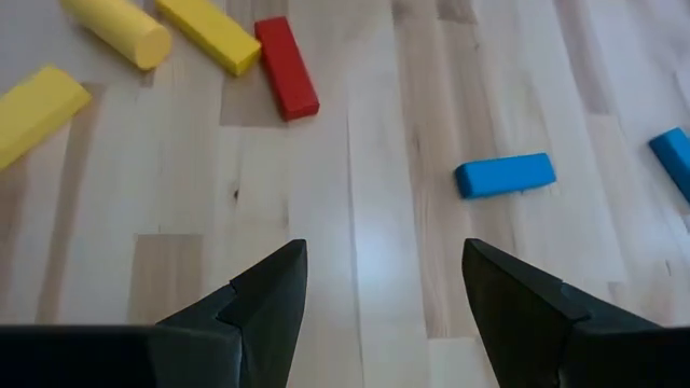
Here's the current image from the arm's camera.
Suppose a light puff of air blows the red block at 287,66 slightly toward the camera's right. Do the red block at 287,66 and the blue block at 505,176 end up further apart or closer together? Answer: Closer together
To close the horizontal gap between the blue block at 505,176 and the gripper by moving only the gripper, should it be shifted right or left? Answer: Right
